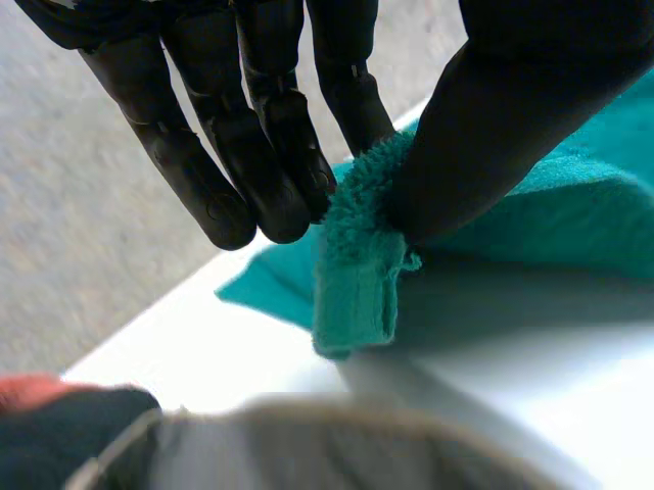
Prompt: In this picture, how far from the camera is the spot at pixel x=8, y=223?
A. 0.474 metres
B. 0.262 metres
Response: A.

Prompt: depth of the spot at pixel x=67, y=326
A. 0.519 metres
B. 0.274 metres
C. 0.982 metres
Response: A.

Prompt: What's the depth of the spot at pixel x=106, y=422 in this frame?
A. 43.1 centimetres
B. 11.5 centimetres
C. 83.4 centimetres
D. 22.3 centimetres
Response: D.

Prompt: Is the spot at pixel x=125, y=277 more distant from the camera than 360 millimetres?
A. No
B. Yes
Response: B.

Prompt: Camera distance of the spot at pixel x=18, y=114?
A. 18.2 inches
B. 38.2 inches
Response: A.

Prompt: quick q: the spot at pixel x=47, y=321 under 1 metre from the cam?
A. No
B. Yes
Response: B.

